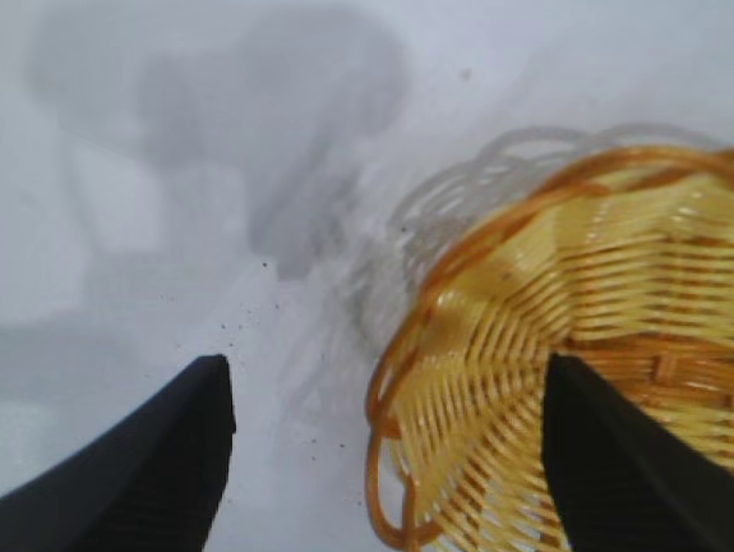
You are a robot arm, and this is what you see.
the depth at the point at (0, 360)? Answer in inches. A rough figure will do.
Approximately 7in.
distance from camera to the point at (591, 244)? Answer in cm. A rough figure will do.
Approximately 15cm.
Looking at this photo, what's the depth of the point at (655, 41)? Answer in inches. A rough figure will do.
Approximately 7in.
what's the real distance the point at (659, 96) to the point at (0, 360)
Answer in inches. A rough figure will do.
Approximately 8in.
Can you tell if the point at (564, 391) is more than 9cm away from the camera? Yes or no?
Yes.
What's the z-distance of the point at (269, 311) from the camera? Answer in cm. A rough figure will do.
Approximately 19cm.
